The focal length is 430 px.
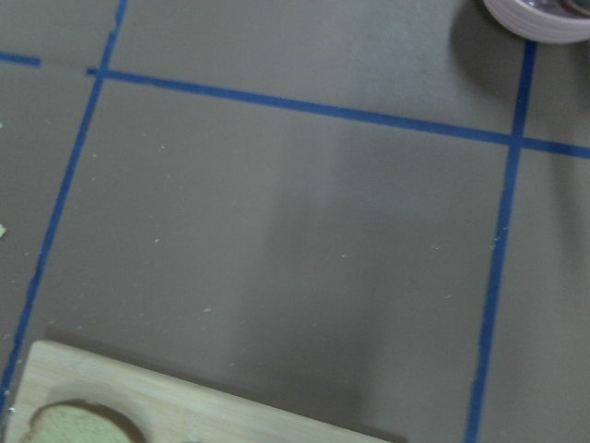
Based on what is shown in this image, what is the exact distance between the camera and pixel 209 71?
41.8 centimetres

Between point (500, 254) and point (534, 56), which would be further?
point (534, 56)

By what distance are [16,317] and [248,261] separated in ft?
0.759

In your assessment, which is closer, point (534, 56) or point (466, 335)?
point (466, 335)

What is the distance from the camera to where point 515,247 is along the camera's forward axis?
1.149 ft

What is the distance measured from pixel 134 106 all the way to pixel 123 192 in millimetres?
87

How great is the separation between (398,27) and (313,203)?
0.606 feet

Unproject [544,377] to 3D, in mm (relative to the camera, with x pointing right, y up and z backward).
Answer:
(193, -123, -331)

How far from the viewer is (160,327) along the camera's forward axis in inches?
15.06

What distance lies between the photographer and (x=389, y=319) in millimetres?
355

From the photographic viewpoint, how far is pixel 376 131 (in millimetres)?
384

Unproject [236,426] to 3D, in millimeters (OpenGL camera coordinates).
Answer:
(-48, -167, -344)

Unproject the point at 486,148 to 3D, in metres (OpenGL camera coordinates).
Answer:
(0.164, 0.062, -0.368)

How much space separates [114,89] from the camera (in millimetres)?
429

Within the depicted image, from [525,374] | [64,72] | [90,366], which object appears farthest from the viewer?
[64,72]

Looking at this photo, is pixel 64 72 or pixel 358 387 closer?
pixel 358 387

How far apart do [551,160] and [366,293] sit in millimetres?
192

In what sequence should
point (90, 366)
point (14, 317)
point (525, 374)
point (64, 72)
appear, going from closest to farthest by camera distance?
point (525, 374) → point (90, 366) → point (14, 317) → point (64, 72)

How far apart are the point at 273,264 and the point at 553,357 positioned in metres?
0.236

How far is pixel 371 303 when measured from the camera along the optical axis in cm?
35.9

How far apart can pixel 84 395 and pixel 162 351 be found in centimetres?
7.3

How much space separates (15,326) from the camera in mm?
402

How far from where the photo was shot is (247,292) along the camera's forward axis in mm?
377
